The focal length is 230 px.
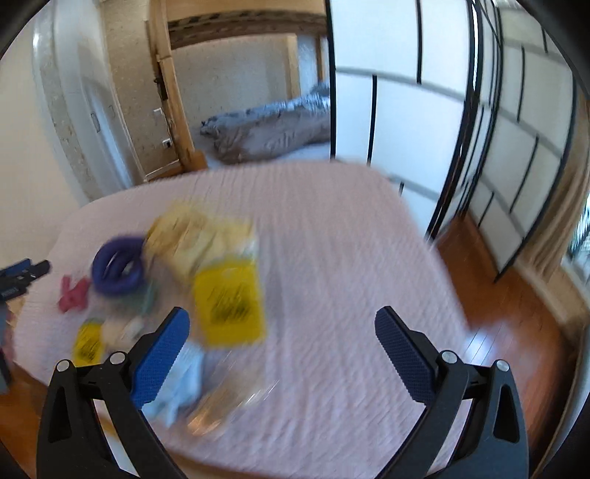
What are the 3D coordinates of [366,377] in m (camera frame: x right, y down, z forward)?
(0.067, 0.105, 0.155)

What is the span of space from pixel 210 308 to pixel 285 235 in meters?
0.13

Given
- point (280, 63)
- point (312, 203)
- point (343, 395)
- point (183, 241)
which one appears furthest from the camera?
point (280, 63)

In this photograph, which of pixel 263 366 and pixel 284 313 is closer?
pixel 263 366

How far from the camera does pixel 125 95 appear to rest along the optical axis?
1.52m

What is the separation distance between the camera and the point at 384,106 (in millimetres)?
847

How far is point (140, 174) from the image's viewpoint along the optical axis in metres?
2.01

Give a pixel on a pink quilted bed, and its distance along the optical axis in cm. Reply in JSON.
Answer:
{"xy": [332, 240], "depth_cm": 25.8}

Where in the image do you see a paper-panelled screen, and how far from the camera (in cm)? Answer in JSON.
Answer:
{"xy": [424, 111], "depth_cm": 72.3}

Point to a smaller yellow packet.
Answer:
(89, 343)

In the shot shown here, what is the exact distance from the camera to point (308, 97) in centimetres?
225.2

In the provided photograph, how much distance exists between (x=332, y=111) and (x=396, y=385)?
126.4cm

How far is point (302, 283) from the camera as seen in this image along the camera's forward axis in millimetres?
223

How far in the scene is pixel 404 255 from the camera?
23.3 centimetres

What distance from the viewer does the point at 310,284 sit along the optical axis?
222 mm

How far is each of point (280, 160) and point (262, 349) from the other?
4.050 ft

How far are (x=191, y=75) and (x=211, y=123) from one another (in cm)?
75.2

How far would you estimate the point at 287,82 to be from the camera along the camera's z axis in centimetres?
239.1

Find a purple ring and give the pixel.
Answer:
(118, 269)

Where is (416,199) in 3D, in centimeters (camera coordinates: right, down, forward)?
(72.8, -27.1, 107.1)

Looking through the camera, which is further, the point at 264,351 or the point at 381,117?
the point at 381,117
